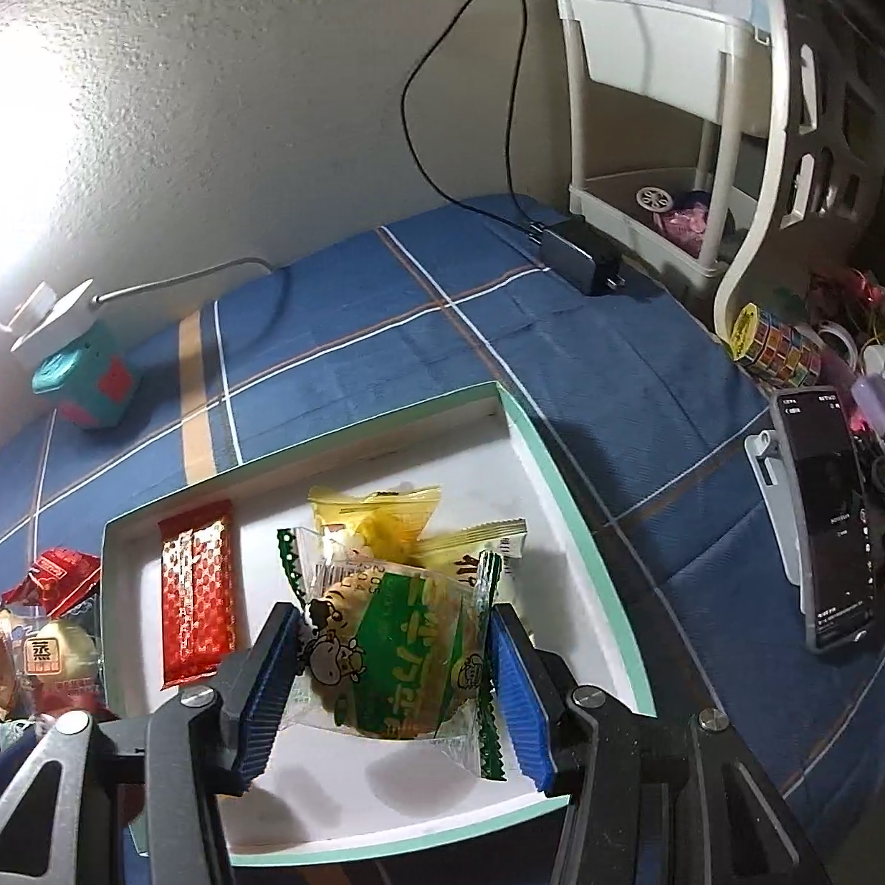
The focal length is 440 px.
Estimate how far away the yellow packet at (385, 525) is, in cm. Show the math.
Physical size ~ 5.7 cm
Opposite edges: (315, 525), (426, 525)
Apparent size = 426 - 315 = 111 px
Distance from the camera = focal length * physical size / apparent size = 440 * 5.7 / 111 = 22.6 cm
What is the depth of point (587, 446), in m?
0.262
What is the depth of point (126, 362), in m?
0.366
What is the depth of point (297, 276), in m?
0.411
